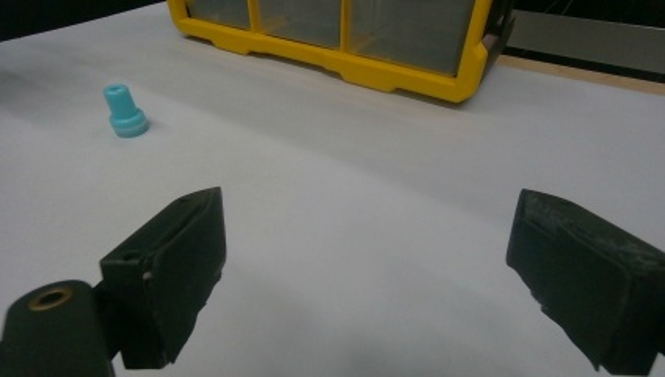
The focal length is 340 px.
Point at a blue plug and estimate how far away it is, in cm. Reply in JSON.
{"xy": [127, 120], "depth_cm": 27.1}
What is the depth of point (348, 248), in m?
0.193
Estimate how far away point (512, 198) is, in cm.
22.2
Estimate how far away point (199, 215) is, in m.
0.079
